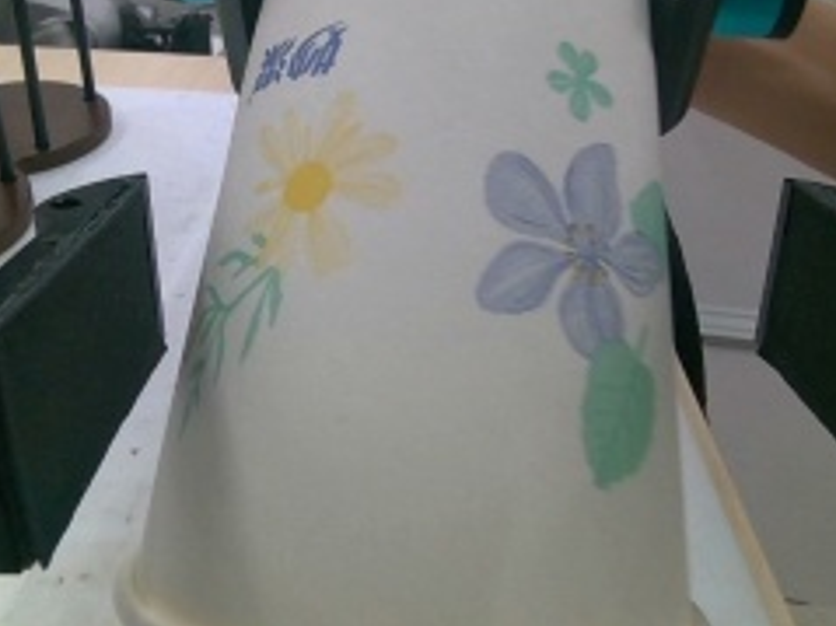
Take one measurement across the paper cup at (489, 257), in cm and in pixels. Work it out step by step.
Real span: about 5.4 cm
Edges: (208, 257), (662, 257)
Apparent span = 662 - 208 = 454 px
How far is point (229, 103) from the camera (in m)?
0.505
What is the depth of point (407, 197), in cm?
8.2
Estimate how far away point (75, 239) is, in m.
0.082
